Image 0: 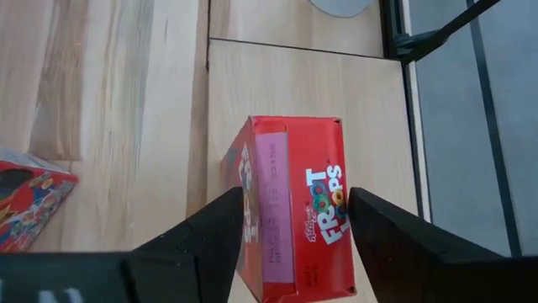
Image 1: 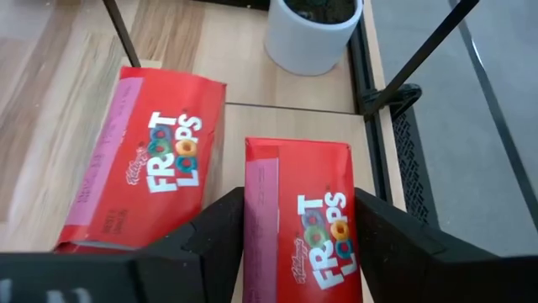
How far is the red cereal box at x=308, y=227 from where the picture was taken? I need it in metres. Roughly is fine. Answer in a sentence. In this image, the depth of the red cereal box at x=308, y=227 is roughly 0.09 meters.
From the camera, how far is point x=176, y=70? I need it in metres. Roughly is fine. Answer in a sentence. Point x=176, y=70 sits 0.31 meters from the camera.
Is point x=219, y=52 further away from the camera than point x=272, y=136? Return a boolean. true
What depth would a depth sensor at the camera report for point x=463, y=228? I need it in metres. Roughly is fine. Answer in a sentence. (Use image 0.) The distance from the camera to point x=463, y=228 is 1.39 meters.
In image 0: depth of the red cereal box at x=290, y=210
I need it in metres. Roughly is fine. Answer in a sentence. From where the picture was taken, the red cereal box at x=290, y=210 is about 0.09 meters away.
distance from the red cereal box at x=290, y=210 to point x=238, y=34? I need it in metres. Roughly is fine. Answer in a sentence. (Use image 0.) The Euclidean distance from the red cereal box at x=290, y=210 to point x=238, y=34 measures 0.25 meters.
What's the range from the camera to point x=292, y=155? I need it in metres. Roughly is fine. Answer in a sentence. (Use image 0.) The distance from the camera to point x=292, y=155 is 0.10 meters.
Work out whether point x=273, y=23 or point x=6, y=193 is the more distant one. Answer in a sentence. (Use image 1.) Between point x=273, y=23 and point x=6, y=193, the object deeper in the scene is point x=273, y=23.
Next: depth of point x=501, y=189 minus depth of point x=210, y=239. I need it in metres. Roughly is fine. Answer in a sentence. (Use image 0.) Point x=501, y=189 sits deeper in the scene than point x=210, y=239, by 1.43 meters.
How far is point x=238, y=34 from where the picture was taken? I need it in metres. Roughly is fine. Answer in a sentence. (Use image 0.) Seen from the camera, point x=238, y=34 lies at a depth of 0.29 meters.
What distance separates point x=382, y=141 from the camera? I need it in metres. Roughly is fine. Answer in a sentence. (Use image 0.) Measured from the camera, point x=382, y=141 is 0.25 meters away.
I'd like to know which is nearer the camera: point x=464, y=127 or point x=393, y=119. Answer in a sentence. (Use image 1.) Looking at point x=464, y=127 and point x=393, y=119, the camera sits closer to point x=393, y=119.
